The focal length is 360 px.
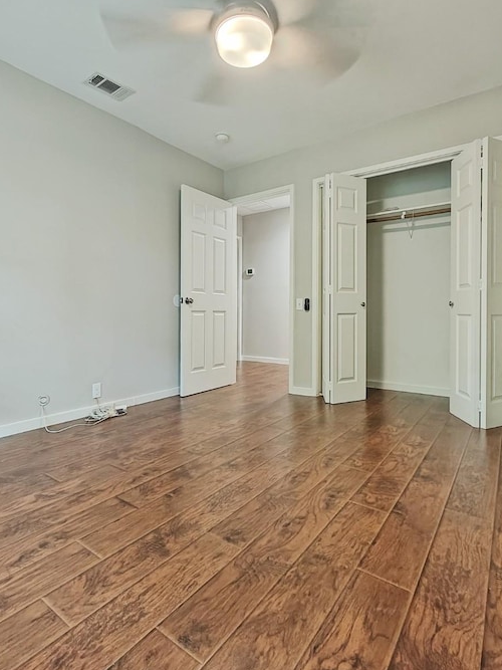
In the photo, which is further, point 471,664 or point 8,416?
point 8,416

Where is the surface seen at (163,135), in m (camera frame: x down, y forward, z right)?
(-2.02, 3.48, -0.89)

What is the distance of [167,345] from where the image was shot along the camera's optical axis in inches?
149

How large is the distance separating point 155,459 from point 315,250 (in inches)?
101

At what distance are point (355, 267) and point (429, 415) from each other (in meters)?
1.51

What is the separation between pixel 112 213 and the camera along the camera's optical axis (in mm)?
3162

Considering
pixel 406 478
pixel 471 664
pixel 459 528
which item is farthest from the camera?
pixel 406 478

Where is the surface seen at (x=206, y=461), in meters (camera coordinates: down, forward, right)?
(0.74, 2.17, -0.27)

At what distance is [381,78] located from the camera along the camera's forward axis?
2.67 meters

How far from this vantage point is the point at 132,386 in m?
3.43

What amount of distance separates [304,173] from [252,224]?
103 inches

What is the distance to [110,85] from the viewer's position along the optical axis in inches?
105

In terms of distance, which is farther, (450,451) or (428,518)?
(450,451)

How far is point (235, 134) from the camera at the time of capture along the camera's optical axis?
3.49 m

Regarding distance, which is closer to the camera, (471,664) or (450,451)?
(471,664)

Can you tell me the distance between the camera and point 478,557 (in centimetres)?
138

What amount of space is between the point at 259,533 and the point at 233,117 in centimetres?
325

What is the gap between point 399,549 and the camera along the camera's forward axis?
4.61 ft

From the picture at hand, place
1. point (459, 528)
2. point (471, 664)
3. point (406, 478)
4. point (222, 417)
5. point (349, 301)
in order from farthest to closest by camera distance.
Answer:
point (349, 301), point (222, 417), point (406, 478), point (459, 528), point (471, 664)

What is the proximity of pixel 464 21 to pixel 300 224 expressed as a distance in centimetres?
199

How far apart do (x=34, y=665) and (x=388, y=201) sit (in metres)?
4.42

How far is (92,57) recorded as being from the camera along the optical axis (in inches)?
93.2

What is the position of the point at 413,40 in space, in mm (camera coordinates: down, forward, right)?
(-1912, 2278, 1048)
